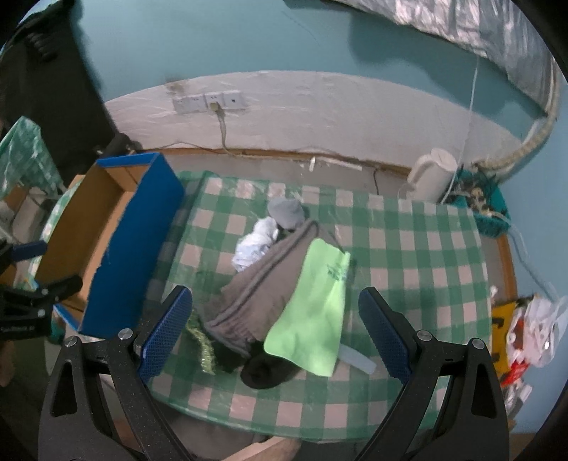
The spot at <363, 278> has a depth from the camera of 32 centimeters.
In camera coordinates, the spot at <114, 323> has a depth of 24 centimeters.
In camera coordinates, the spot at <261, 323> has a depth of 24 centimeters.
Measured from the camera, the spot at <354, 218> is 36 centimeters away.
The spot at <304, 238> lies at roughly 29 centimeters from the camera.
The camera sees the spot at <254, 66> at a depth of 63 centimeters.
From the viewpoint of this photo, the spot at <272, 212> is 34 centimeters away.
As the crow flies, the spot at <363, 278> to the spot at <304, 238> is 12 centimeters.
